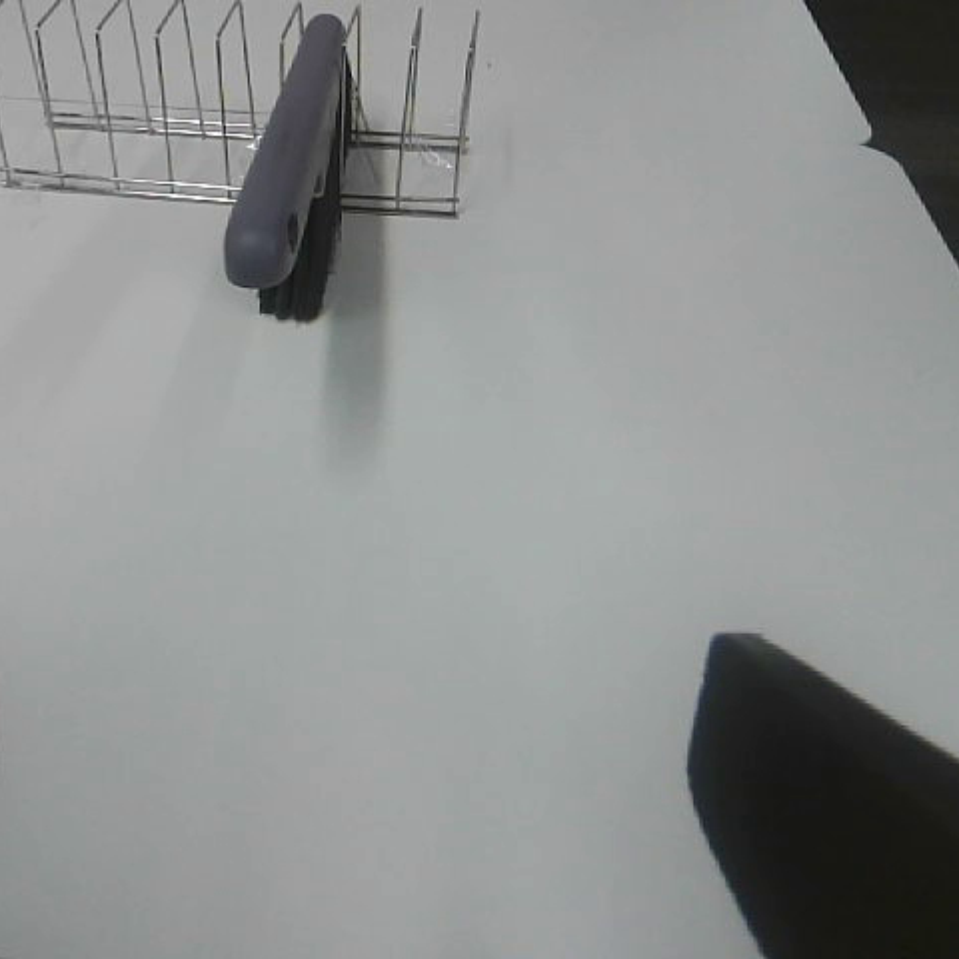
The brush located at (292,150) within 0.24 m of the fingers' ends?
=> no
